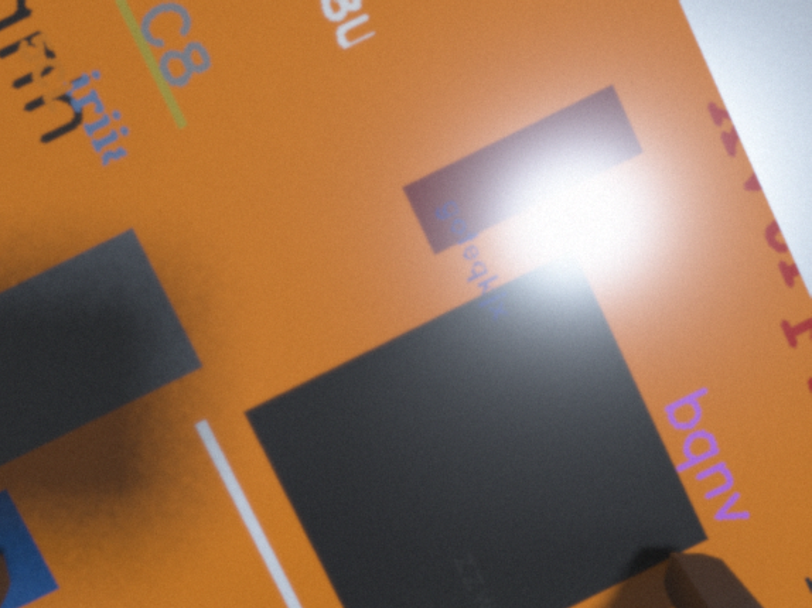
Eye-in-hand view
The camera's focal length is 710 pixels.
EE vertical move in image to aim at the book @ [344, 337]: up
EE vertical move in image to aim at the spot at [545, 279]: up
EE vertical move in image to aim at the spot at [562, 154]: up
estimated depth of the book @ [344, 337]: 98 millimetres
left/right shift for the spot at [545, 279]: right 29 millimetres
